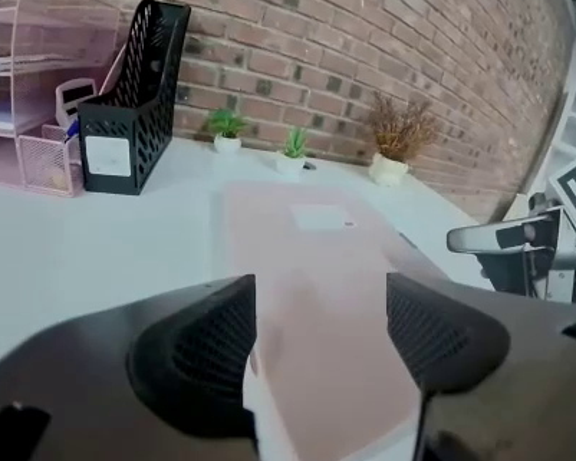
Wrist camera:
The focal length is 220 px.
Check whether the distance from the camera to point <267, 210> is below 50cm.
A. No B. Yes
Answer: B. Yes
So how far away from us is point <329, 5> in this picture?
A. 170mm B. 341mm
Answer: B. 341mm
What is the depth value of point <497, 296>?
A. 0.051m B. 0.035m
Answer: A. 0.051m
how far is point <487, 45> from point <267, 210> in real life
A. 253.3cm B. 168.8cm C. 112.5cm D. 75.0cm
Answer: C. 112.5cm
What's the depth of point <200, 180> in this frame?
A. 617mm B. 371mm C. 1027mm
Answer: B. 371mm
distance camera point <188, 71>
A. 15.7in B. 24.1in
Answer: A. 15.7in
